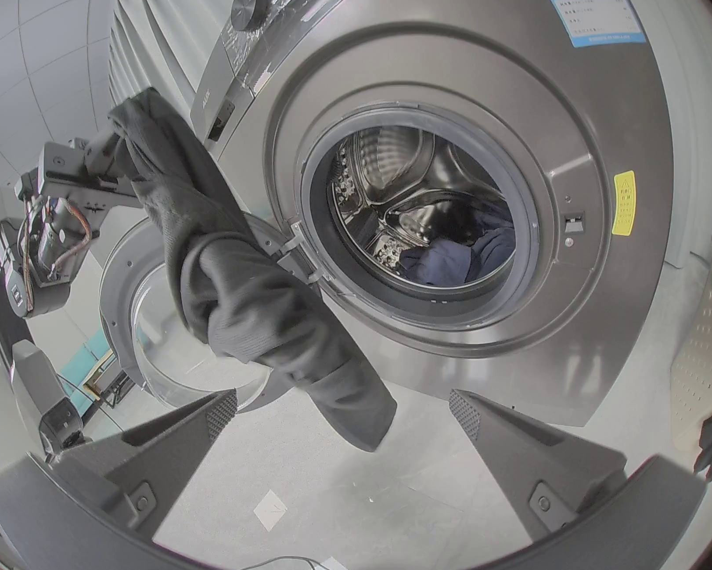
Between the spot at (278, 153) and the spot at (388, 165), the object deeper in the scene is the spot at (388, 165).
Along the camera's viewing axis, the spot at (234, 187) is 0.392 m out.
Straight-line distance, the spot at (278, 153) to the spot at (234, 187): 0.165 m.
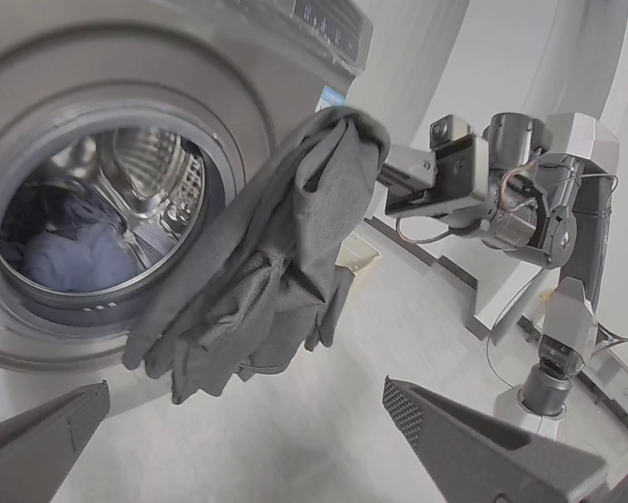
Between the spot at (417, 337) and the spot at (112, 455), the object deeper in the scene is the spot at (417, 337).
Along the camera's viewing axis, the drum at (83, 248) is 0.430 m out.
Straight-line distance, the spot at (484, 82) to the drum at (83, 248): 2.785 m.
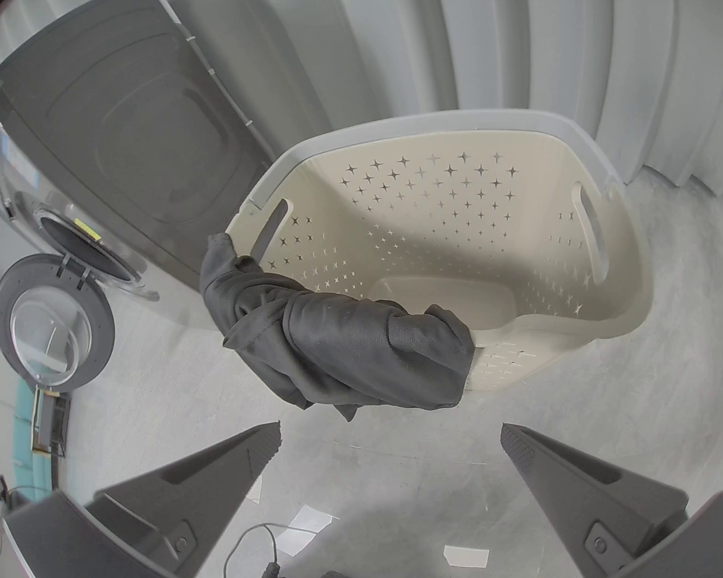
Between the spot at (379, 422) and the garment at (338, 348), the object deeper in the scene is the spot at (379, 422).
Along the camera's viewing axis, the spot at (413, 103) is 0.499 m out.
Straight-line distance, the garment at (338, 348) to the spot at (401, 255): 0.350 m.
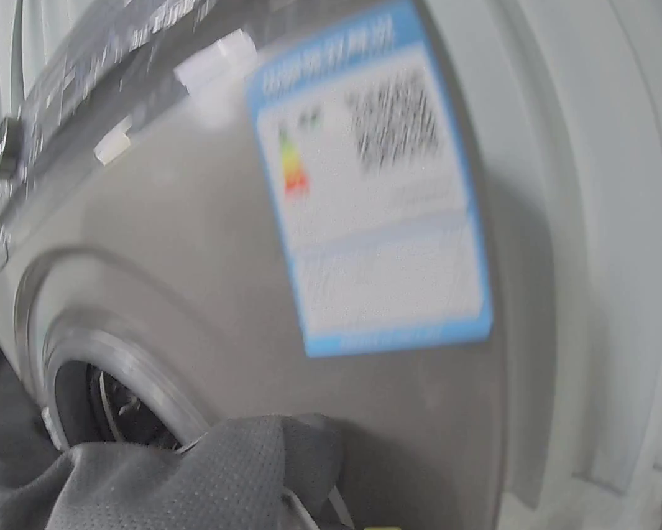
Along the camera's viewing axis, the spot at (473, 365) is 0.105 m out.
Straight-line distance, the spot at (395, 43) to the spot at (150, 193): 0.122 m.
